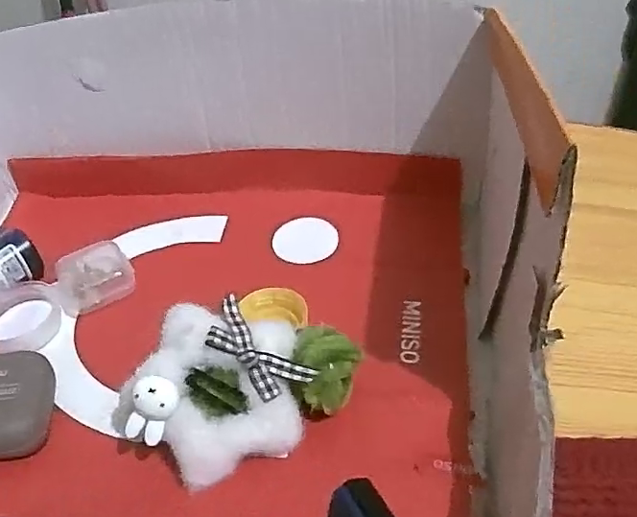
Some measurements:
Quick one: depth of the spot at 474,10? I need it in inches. 9.4 in
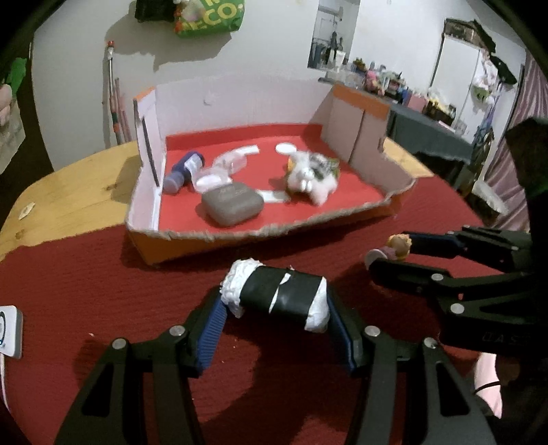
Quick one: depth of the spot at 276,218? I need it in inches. 7.6 in
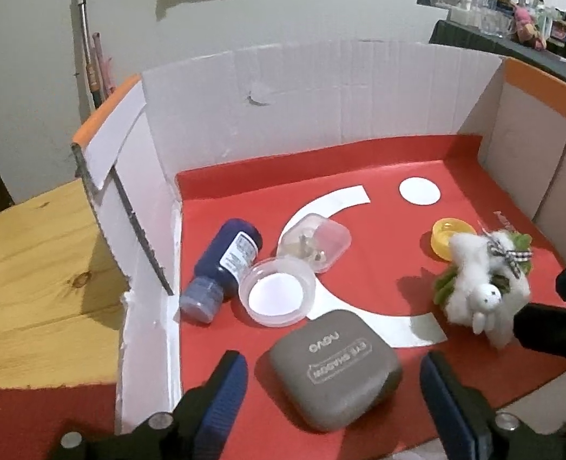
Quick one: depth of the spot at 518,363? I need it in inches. 4.9 in
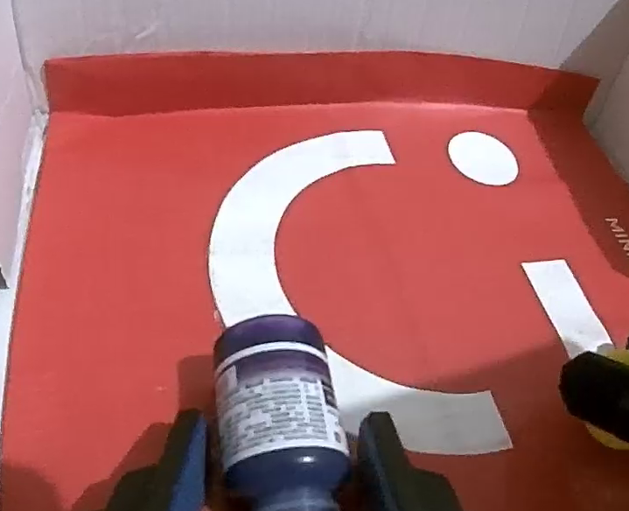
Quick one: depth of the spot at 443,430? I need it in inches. 5.4 in
